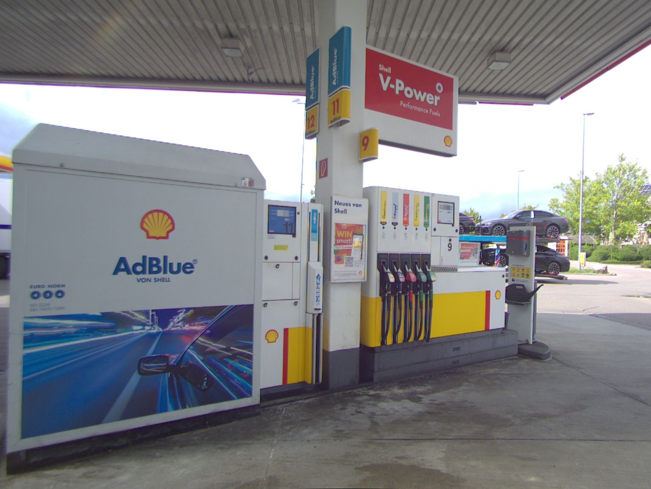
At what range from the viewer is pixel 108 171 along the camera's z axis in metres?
3.05

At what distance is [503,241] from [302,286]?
359 centimetres

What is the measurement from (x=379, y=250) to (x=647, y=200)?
72378 mm

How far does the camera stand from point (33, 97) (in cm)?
279

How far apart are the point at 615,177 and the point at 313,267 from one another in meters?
67.3

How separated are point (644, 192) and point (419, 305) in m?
73.1

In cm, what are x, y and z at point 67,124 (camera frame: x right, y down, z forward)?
(-183, -82, 298)

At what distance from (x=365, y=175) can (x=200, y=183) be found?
172cm

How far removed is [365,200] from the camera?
4460mm

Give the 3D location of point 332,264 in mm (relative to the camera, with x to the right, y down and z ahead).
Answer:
(75, 198, 4151)

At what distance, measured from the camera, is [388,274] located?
436 cm

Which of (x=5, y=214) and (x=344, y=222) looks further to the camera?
(x=344, y=222)

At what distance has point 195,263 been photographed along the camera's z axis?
11.1ft

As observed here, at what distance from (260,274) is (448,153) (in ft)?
9.73

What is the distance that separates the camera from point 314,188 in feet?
14.5

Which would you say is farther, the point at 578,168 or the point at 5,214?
the point at 578,168

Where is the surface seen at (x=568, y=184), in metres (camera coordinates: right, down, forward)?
(42.18, -9.95, 67.21)

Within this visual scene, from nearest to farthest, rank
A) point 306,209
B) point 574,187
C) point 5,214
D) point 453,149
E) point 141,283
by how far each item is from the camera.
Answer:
point 5,214
point 141,283
point 306,209
point 453,149
point 574,187

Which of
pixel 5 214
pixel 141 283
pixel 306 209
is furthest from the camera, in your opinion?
pixel 306 209

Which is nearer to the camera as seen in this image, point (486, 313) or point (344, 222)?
point (344, 222)

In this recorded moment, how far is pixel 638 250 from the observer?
4773cm

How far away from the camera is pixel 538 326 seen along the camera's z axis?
25.5 ft

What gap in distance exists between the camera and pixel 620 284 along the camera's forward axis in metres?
18.7
